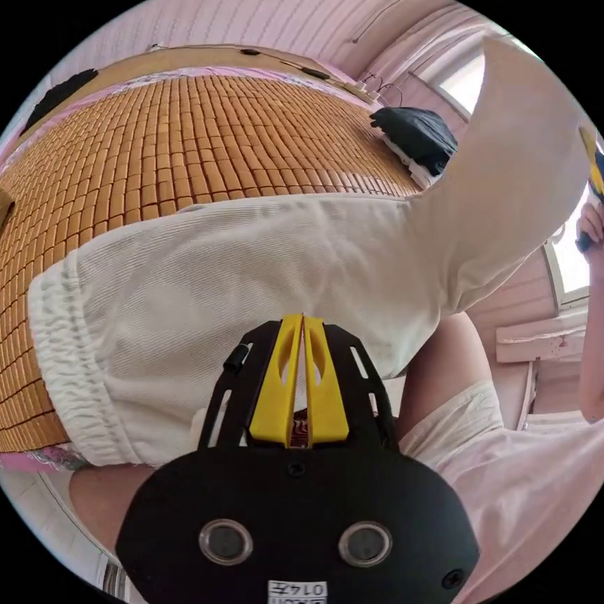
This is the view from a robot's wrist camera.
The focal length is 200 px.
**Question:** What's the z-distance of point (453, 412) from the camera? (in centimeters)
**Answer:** 22.5

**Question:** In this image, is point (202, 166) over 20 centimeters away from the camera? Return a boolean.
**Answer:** True

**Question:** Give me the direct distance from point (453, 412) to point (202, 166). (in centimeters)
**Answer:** 56.6

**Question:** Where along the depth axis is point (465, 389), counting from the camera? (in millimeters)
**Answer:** 243

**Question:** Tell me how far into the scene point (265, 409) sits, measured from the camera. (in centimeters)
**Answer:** 6.5

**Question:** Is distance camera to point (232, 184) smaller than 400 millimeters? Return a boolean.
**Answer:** True

